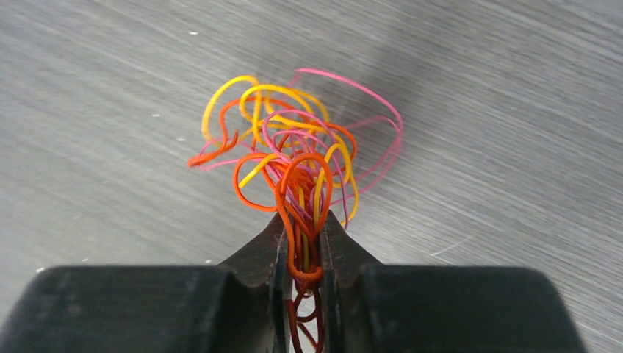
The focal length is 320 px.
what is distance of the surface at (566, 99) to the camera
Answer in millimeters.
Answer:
Approx. 150 mm
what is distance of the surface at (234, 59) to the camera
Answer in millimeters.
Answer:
Approx. 178 mm
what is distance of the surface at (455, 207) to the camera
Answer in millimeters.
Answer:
Approx. 180 mm
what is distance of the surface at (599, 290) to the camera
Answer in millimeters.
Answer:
Approx. 179 mm
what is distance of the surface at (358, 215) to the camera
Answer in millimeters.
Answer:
Approx. 195 mm
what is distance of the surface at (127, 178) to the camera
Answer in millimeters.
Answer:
Approx. 224 mm
